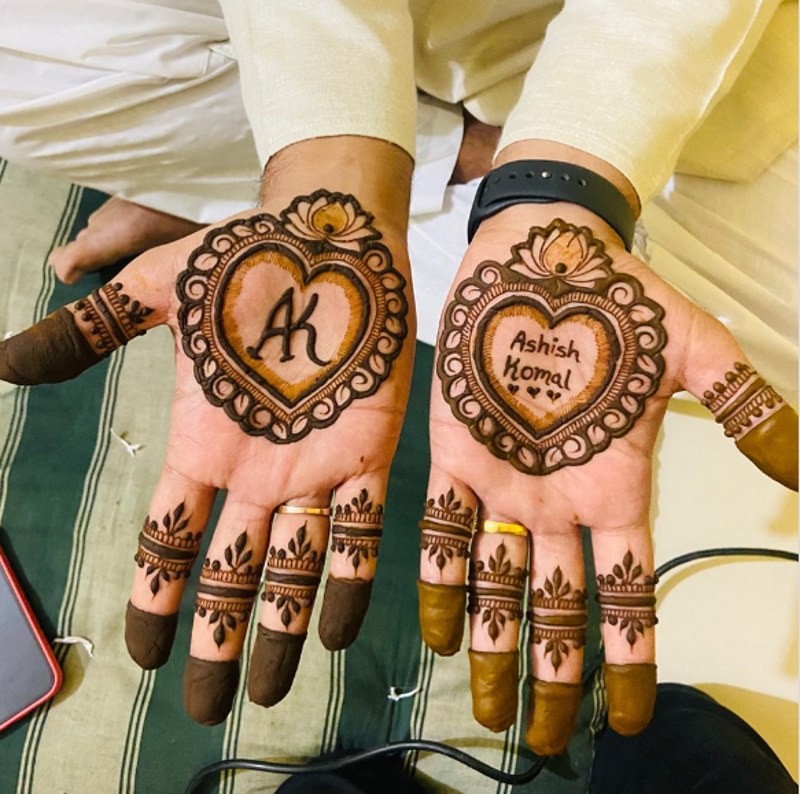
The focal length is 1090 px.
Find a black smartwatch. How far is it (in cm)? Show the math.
Pixel: (549, 192)
Edges: (478, 185), (630, 206)
Span in pixels = √((630 - 478)² + (206 - 185)²) = 153 px
Actual span ≈ 6.2 cm
Depth = focal length × actual span / span in pixels = 1090 × 6.2 / 153 = 44.2 cm
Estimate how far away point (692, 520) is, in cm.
57.3
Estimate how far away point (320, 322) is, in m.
0.436
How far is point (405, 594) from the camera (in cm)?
54.4
